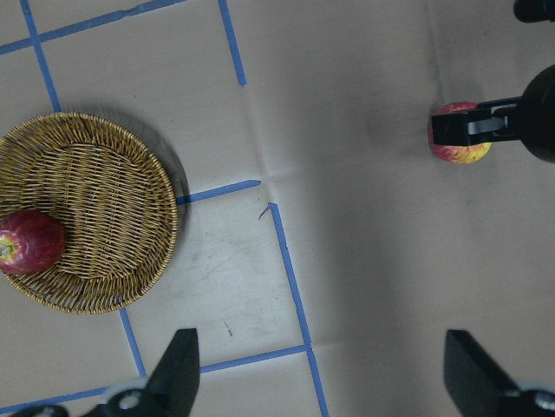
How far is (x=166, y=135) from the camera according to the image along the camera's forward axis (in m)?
0.503

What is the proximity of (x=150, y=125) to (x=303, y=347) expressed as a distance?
1.157 ft

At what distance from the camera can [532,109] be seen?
26.9 centimetres

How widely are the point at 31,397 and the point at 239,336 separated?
31.4 cm

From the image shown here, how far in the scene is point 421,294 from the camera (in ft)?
1.801

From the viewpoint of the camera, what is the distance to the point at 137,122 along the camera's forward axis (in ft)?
1.639

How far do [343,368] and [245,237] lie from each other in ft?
0.748

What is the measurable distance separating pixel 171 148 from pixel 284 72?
168 mm

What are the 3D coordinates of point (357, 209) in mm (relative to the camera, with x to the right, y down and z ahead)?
(93, 1, 522)

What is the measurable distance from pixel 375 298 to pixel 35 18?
1.782 ft

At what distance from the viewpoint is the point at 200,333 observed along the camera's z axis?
548 millimetres

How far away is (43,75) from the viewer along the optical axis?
19.22 inches

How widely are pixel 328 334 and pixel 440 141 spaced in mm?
316

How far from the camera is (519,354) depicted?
557 millimetres

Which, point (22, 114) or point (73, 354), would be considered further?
point (73, 354)

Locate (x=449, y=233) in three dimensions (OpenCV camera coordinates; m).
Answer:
(0.216, 0.032, 0.532)

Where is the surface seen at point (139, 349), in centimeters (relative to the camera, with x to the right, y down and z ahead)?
(-20.1, 19.3, 55.5)

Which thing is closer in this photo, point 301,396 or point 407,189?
point 407,189

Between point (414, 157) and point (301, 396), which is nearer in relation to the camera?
point (414, 157)

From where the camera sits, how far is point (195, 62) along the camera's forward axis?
484mm

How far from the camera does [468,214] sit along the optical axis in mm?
527
